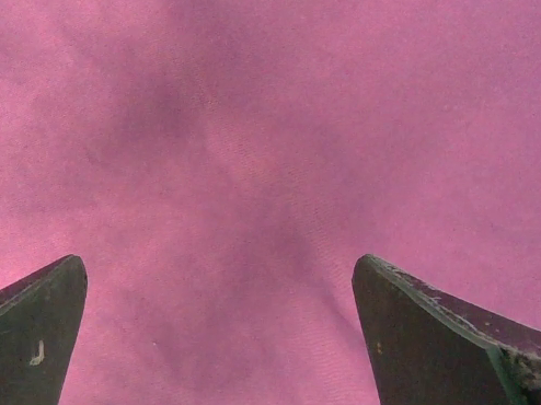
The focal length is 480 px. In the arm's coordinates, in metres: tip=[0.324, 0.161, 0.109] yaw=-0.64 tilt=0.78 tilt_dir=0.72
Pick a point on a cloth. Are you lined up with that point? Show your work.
Cloth: pixel (218, 114)
Where the gripper would land if lowered vertically: (181, 220)
Offset right in the image: about 0.020 m
Offset up in the image: about 0.055 m
Image right, in the arm's axes = (cos(yaw), sin(yaw)) = (cos(-0.64), sin(-0.64)) = (0.802, -0.597)
Image up, in the arm's axes = (-sin(yaw), cos(yaw)) = (0.597, 0.802)
Move = offset right * image right + offset up * image up = 0.020 * (0.802, -0.597) + 0.055 * (0.597, 0.802) = (0.049, 0.032) m
Target = tip + move = (0.324, 0.161) + (0.049, 0.032) = (0.373, 0.193) m
Distance to move = sqrt(0.049^2 + 0.032^2) = 0.059 m
Lined up (within 0.02 m)? 0.059 >= 0.02, so no
